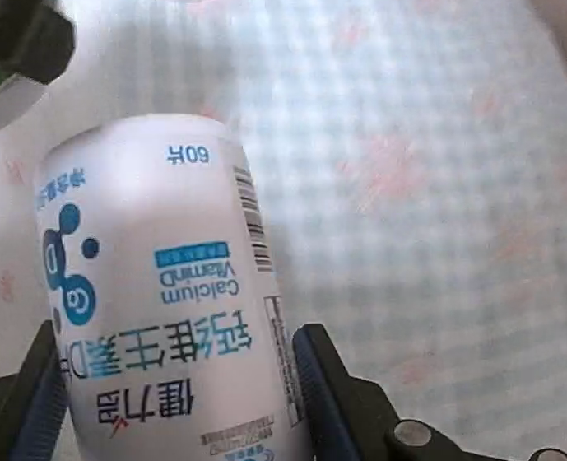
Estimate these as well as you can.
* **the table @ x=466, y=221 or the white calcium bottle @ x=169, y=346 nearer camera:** The white calcium bottle.
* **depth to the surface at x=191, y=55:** 267 mm.
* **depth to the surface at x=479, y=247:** 258 mm.
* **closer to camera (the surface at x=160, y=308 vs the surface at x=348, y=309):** The surface at x=160, y=308.
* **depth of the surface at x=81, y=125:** 241 mm.
